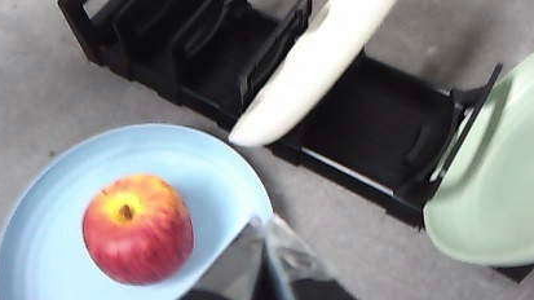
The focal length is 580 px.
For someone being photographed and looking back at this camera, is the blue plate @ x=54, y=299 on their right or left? right
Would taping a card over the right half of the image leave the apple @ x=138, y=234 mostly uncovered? yes
